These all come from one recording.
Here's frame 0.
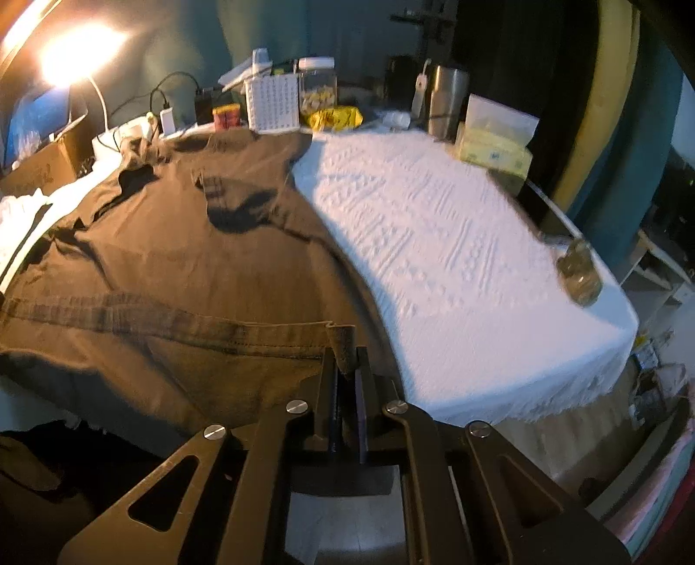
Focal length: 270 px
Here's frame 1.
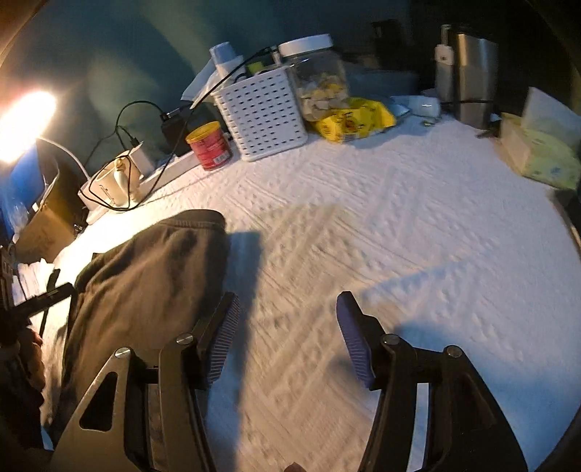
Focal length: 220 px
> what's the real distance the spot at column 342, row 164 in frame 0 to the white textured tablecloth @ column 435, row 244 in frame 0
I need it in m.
My estimate is 0.180 m.
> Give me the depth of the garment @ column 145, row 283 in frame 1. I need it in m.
Maybe 0.163 m.
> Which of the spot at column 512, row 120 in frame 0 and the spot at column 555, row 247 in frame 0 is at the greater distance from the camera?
The spot at column 512, row 120 in frame 0.
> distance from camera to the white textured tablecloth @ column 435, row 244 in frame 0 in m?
0.222 m from the camera.
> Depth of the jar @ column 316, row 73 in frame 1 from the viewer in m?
Looks like 0.217 m.
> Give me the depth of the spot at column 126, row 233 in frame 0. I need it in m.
Roughly 0.224 m from the viewpoint.
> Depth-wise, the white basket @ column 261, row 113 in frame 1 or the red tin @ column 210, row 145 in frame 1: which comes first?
The white basket is closest.
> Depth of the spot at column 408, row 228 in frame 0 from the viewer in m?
Its depth is about 0.236 m.
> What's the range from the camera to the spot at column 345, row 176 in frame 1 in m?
The camera is 0.222 m from the spot at column 345, row 176 in frame 1.
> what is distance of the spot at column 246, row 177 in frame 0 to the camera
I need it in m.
About 0.270 m from the camera.
